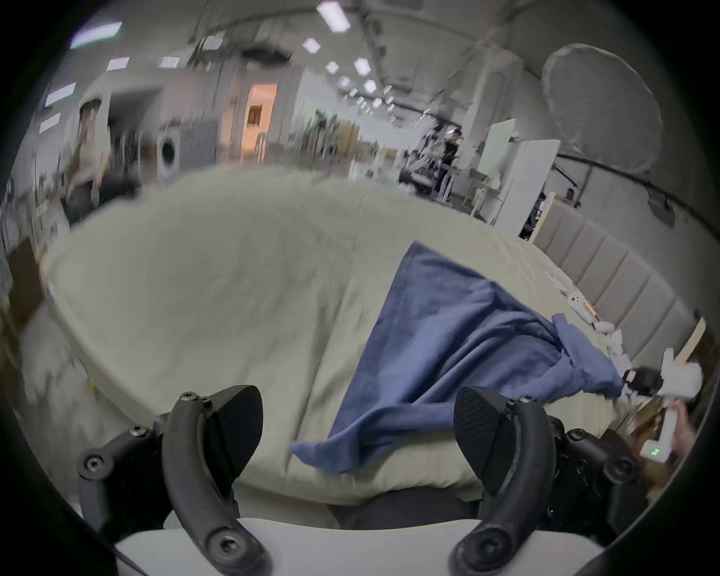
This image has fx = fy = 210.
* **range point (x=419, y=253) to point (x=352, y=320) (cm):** 25
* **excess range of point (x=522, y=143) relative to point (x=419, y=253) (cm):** 173
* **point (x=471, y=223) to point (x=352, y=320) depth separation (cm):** 67
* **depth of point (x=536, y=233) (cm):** 101
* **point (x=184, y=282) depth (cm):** 28
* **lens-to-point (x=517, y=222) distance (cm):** 238
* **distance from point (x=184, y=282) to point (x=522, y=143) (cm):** 415
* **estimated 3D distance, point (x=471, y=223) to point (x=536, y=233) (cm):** 53
